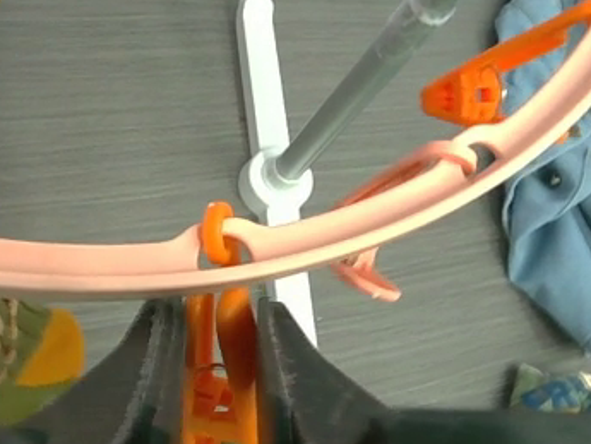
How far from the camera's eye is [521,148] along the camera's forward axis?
150 mm

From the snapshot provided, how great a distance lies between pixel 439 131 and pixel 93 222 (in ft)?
1.18

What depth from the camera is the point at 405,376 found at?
57.1 centimetres

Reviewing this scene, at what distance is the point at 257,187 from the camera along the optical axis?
547mm

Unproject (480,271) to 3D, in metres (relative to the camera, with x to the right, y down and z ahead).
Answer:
(0.171, 0.046, 0.643)

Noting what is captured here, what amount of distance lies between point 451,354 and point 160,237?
0.894 ft

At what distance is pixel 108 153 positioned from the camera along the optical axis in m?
0.53

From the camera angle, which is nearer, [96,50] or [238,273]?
[238,273]

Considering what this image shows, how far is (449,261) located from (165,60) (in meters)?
0.32

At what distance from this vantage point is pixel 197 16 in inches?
24.19

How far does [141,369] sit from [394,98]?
609 millimetres

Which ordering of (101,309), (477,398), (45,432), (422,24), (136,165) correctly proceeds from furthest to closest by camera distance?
(477,398), (136,165), (101,309), (422,24), (45,432)

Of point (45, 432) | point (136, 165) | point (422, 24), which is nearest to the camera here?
point (45, 432)

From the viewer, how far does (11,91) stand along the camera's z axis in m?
0.51

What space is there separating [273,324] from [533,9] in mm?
715

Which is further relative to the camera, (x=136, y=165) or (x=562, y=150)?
(x=562, y=150)

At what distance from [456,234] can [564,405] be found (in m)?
0.17

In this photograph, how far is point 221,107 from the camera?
59.0 cm

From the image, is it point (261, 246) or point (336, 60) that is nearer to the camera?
point (261, 246)

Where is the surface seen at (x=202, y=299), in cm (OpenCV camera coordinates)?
(-1.8, 1.5, 13.0)

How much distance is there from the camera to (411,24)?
363 millimetres

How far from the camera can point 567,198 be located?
648mm

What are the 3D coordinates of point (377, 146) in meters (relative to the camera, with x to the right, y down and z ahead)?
(0.077, -0.071, 0.646)
